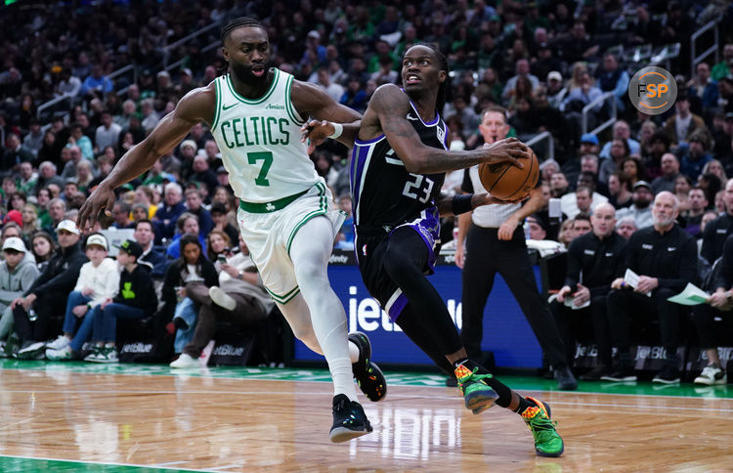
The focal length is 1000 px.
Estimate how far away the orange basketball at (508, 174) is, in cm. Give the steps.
Edge pixels: (481, 183), (539, 165)
Real size ≈ 29.9 cm
Apparent size = sqrt((539 - 481)^2 + (183 - 165)^2) = 61 px
Depth = focal length * real size / apparent size = 1000 * 29.9 / 61 = 490.2 cm
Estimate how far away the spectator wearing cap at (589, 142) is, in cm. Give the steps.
Edge pixels: (589, 132), (589, 154)
Real size ≈ 27.6 cm
Apparent size = 154 - 132 = 22 px
Depth = focal length * real size / apparent size = 1000 * 27.6 / 22 = 1254.5 cm
